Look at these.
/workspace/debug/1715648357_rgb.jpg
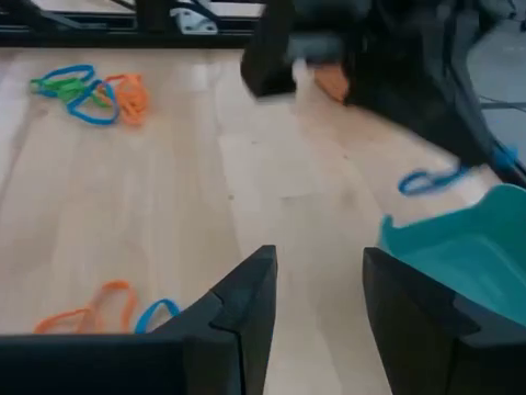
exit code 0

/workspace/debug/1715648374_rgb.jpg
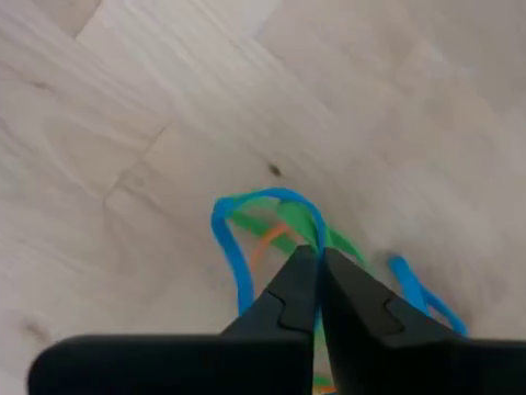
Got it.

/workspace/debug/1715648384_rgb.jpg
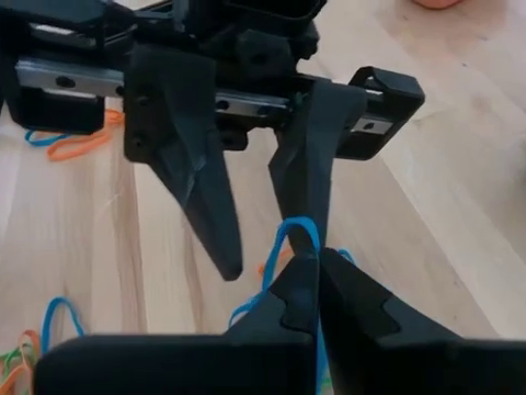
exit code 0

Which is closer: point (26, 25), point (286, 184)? point (26, 25)
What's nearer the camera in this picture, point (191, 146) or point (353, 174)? point (191, 146)
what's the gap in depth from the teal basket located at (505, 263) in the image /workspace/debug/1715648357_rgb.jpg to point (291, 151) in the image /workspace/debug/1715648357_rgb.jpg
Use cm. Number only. 8.7
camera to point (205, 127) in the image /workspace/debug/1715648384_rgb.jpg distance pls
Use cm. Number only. 12.9
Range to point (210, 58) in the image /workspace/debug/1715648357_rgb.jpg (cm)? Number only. 50.9
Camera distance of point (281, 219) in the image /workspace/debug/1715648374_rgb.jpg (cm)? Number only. 15.4
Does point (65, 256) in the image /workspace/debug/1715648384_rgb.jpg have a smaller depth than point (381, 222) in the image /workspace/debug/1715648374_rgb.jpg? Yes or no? No
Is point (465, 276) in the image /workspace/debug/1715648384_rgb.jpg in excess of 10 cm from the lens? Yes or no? Yes
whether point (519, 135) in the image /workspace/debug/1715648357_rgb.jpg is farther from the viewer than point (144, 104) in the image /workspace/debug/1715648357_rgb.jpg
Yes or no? Yes
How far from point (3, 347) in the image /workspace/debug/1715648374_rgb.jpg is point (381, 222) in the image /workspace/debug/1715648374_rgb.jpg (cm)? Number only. 18.0
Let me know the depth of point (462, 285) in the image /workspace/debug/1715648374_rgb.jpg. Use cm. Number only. 16.0
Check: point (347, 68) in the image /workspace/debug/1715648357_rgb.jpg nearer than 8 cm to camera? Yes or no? No
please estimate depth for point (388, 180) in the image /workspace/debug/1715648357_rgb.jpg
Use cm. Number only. 36.1
